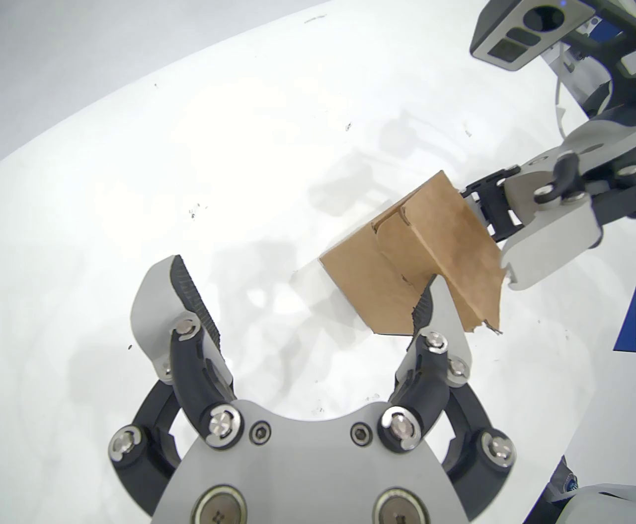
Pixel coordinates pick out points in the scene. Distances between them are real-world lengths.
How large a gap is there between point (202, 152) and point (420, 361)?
225 millimetres

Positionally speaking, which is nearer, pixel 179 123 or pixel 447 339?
pixel 447 339

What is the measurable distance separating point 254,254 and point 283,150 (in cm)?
10.4

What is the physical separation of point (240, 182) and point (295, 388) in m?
0.180

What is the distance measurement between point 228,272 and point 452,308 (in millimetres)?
157

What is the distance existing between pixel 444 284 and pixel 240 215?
6.39 inches

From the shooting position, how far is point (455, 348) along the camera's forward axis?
3.35 inches

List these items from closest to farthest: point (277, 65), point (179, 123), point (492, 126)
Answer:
point (179, 123)
point (277, 65)
point (492, 126)

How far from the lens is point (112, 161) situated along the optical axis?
0.186 m

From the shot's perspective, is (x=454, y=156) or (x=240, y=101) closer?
(x=240, y=101)

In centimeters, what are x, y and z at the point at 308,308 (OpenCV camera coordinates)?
(-0.1, 3.4, 20.2)

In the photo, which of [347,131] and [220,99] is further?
[347,131]

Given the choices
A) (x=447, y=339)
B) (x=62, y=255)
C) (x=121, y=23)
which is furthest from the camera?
(x=121, y=23)

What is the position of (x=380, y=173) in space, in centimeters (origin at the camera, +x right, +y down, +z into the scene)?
(7.3, -9.8, 24.3)

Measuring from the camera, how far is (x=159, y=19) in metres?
0.975

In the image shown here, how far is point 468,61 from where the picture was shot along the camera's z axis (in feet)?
1.011

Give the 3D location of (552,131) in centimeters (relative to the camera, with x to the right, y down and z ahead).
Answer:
(37.0, -21.0, 32.8)

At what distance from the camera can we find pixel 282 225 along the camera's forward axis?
21.0 centimetres

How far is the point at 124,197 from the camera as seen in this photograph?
18.4cm

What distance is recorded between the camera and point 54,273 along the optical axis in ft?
0.536

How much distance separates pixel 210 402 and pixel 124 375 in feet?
0.490

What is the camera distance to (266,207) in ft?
0.686

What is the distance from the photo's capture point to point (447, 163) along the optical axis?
26.6 cm
